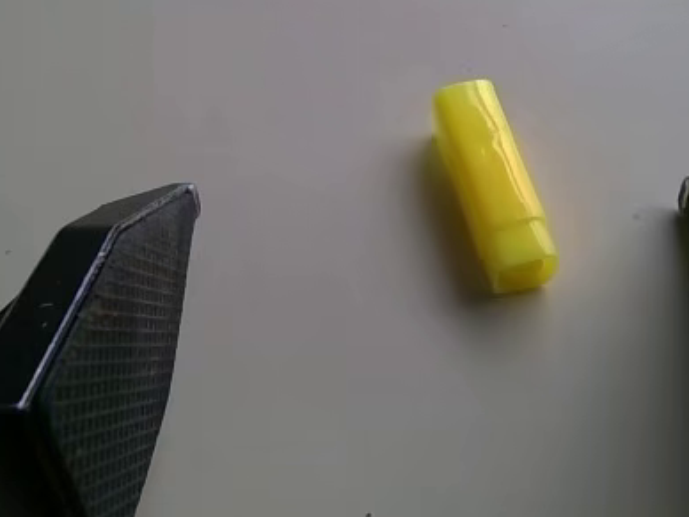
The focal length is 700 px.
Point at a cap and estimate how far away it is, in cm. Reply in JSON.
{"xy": [492, 189], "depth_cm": 9.6}
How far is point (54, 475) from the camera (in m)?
0.061
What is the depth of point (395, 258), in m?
0.104
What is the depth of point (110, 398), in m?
0.070
